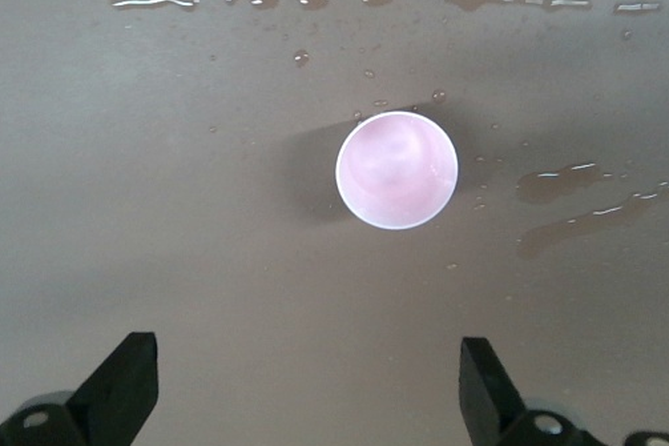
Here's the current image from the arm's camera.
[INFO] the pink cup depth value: 0.399 meters
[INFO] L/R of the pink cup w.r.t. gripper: Right
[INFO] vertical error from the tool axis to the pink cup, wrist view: 0.046 meters up
